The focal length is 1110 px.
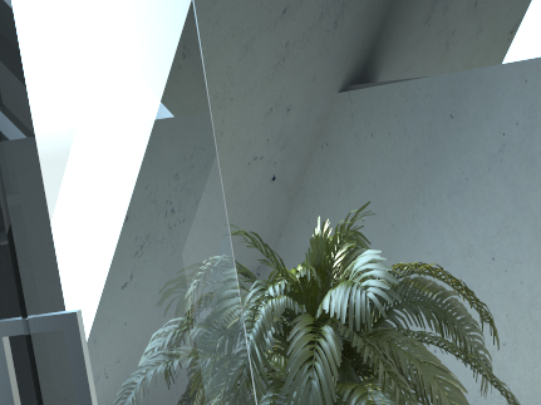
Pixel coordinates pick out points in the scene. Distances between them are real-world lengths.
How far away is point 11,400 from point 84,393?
0.20 feet

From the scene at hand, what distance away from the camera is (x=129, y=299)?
1.19 metres

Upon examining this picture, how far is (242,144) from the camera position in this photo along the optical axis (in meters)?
3.99

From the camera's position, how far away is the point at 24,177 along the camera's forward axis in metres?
0.92

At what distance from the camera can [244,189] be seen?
4.16 meters

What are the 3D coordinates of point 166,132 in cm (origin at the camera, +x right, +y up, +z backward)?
(-14, 9, -149)

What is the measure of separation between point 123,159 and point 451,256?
289 cm

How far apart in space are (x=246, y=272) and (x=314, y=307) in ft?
0.70

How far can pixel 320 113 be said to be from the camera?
424 centimetres

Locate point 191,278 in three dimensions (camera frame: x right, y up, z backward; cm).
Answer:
(-11, -10, -151)

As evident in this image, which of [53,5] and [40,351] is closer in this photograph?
[40,351]

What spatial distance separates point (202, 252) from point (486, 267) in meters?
2.46

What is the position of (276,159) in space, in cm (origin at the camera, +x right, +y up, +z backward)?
(2, 16, -420)

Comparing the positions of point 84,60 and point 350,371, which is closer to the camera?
point 84,60

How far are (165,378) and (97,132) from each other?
1.02 feet

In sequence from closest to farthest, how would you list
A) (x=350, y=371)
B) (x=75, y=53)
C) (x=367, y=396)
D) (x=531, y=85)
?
(x=75, y=53)
(x=367, y=396)
(x=350, y=371)
(x=531, y=85)

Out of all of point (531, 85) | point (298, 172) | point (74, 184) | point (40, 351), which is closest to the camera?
point (40, 351)

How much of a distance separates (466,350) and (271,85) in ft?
4.06

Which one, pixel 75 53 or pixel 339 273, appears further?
pixel 339 273

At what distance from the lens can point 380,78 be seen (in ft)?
13.9

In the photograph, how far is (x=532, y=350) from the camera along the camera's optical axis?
384 cm

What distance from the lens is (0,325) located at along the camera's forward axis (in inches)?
35.3

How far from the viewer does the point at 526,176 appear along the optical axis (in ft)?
12.4
